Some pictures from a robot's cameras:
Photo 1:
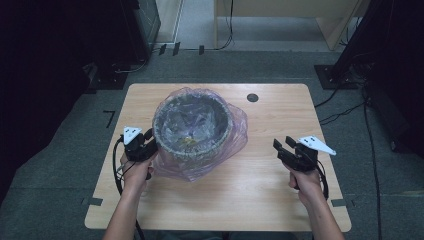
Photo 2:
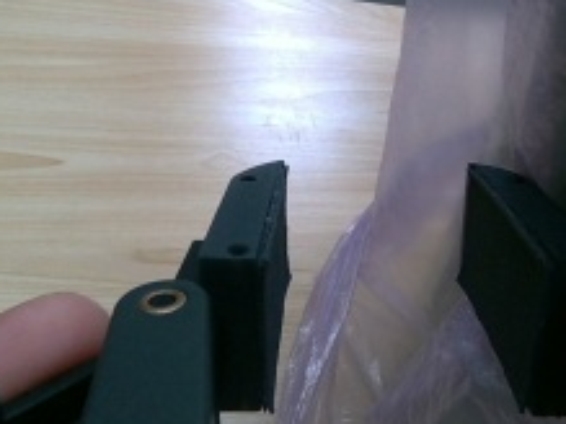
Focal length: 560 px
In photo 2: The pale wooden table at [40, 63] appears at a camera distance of 12.0 inches.
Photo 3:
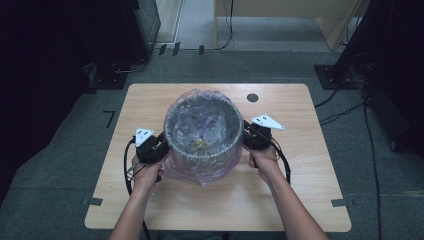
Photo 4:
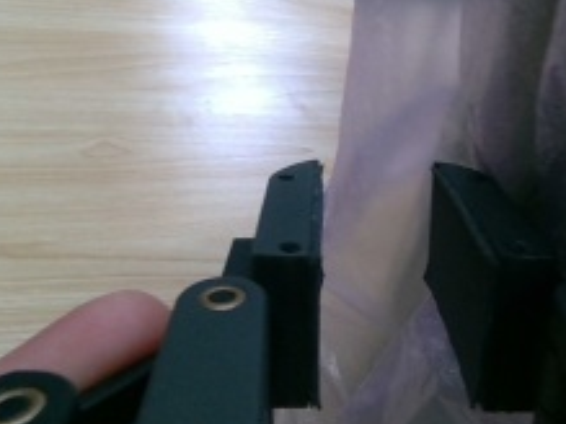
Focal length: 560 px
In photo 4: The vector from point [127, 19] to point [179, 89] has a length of 2.9 inches.
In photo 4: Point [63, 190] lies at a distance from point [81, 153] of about 0.9 inches.
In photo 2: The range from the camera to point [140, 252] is 9.2 inches.
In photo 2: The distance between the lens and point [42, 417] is 2.6 inches.
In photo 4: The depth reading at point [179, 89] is 12.2 inches.
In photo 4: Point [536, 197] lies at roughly 3.3 inches from the camera.
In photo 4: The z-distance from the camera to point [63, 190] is 9.7 inches.
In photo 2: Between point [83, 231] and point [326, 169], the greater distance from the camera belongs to point [326, 169].
